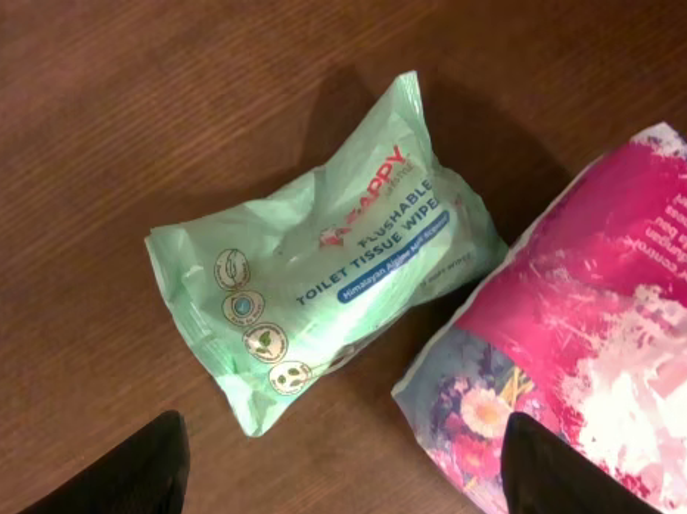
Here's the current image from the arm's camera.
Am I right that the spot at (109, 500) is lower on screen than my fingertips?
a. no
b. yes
b
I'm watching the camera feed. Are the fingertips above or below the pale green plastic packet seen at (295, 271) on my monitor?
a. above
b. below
b
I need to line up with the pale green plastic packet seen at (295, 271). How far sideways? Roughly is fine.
15 mm left
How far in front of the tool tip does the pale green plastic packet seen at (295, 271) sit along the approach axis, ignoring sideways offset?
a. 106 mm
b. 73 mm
b
